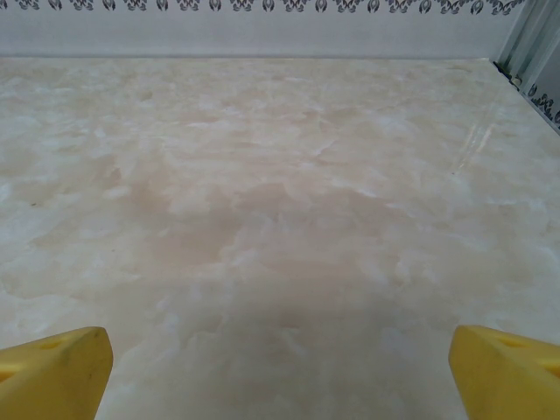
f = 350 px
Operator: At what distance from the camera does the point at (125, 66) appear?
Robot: I'd estimate 367 mm.
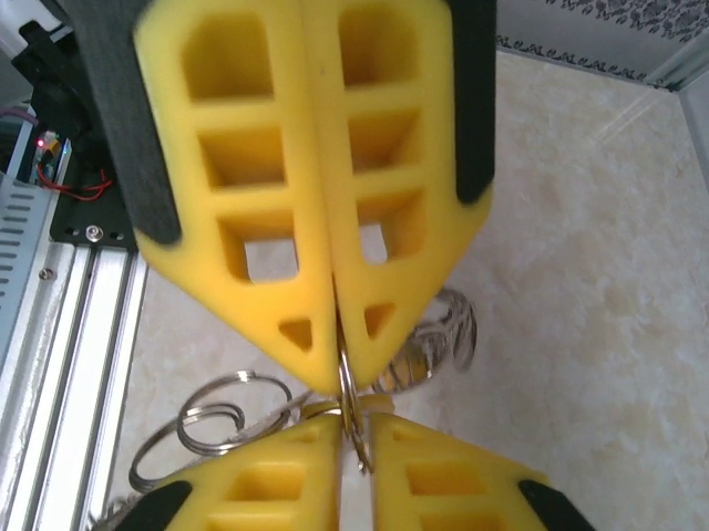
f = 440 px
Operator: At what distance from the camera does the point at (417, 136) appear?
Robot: I'd estimate 62 mm.
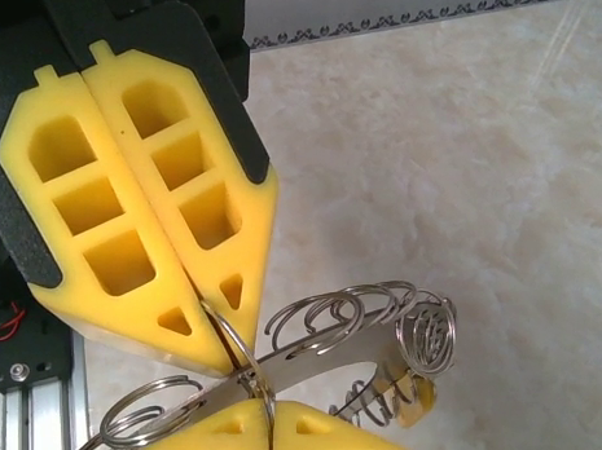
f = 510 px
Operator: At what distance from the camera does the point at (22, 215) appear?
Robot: I'd estimate 86 mm.
